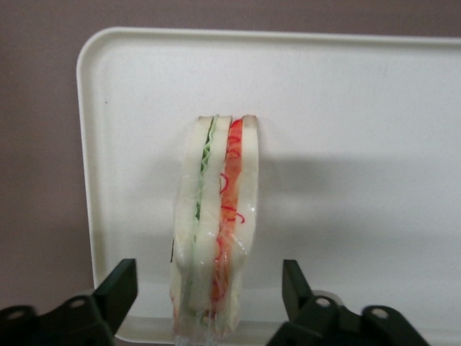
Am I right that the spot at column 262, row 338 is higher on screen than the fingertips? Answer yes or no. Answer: No
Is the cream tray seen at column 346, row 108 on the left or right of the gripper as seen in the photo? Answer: right
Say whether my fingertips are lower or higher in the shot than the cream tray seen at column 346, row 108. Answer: Lower
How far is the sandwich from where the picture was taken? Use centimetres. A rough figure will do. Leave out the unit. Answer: 16
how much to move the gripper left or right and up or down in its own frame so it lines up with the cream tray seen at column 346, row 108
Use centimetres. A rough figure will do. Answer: right: 10; up: 10
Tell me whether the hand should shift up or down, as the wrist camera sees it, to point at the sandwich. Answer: up
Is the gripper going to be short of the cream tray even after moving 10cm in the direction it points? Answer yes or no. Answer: No
